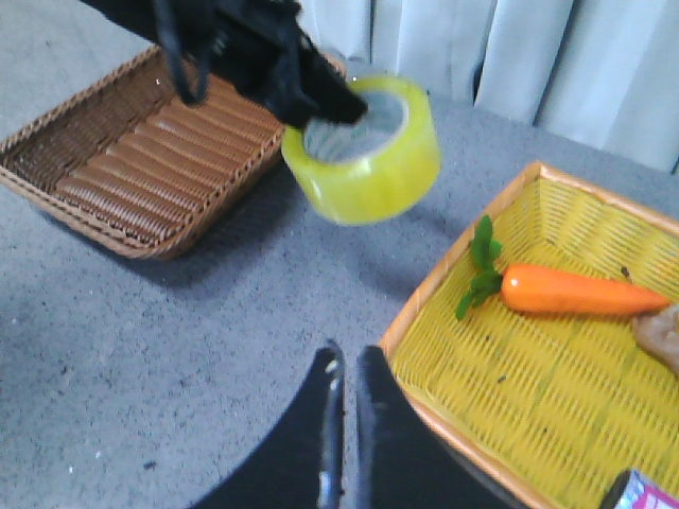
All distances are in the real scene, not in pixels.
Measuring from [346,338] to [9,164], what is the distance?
0.379 metres

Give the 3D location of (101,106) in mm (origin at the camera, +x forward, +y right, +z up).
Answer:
(600, -278, 157)

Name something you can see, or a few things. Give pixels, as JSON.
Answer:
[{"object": "tape", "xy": [367, 154]}]

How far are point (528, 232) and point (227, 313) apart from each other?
30.0 centimetres

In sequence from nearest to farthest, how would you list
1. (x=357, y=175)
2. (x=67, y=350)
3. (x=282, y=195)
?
(x=357, y=175), (x=67, y=350), (x=282, y=195)

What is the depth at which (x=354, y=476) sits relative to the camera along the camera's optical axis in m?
0.381

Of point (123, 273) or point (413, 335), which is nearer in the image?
point (413, 335)

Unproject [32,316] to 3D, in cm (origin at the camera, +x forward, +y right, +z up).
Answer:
(48.0, -28.5, -6.7)

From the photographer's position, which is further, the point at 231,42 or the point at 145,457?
the point at 145,457

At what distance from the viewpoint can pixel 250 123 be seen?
0.637 m

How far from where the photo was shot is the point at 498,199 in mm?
479

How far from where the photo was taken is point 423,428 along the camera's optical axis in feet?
0.267

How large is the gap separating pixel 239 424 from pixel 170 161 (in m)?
0.320

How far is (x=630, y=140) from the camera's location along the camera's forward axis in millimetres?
600

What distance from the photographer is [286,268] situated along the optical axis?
51.5 cm

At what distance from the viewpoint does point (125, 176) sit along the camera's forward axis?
579 mm

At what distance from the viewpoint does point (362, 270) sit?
1.682 ft

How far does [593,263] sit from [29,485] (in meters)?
0.511
